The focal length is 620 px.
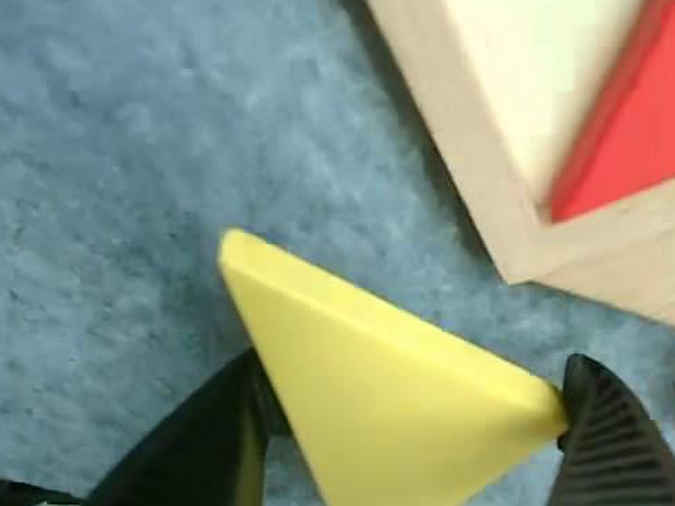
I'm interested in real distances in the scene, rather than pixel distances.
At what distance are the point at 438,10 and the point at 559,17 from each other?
19 millimetres

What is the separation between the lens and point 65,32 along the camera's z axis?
10.3cm

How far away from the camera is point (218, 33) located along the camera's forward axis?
9.9 centimetres

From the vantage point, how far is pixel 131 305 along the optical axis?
0.446 feet

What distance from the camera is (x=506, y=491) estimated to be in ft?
0.506

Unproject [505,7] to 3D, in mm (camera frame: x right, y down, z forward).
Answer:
(24, -36, 88)

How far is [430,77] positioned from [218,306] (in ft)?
0.225

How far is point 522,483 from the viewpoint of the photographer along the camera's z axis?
15.2 centimetres

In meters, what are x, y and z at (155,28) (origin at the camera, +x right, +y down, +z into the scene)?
(-0.029, -0.036, 0.100)

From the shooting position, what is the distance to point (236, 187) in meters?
0.116

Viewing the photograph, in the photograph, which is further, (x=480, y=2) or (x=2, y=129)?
(x=2, y=129)

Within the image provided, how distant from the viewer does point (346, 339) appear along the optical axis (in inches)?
3.99

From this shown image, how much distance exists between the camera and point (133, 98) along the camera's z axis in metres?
0.108

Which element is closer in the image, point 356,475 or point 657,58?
point 657,58

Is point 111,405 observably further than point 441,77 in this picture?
Yes

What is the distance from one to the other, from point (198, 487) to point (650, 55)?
0.281 feet

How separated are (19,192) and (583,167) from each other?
103 millimetres

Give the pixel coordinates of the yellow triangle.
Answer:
(382, 366)
